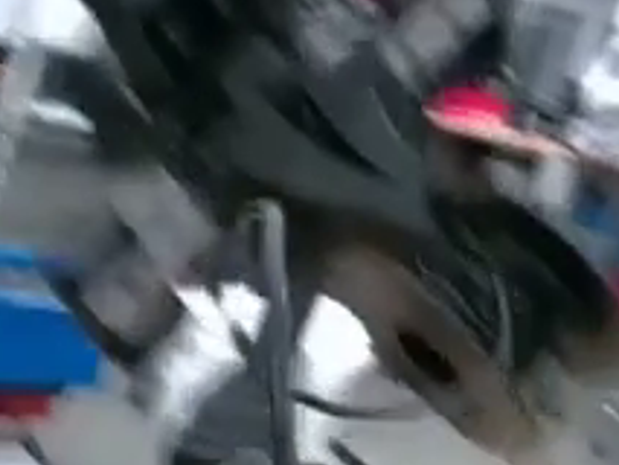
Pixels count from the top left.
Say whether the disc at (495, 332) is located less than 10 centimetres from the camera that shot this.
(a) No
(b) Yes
a
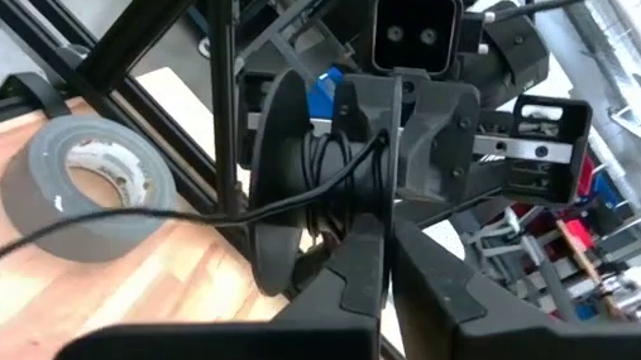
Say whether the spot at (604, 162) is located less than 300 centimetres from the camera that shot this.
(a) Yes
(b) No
b
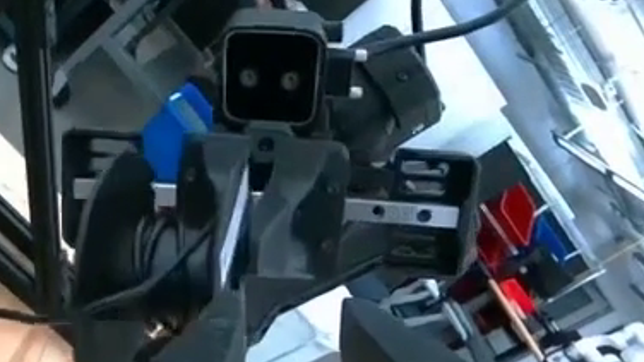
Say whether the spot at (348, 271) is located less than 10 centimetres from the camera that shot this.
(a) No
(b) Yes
a
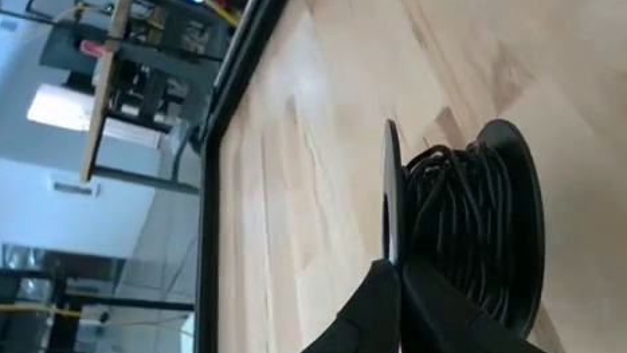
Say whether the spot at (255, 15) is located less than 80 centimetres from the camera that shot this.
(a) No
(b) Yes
b
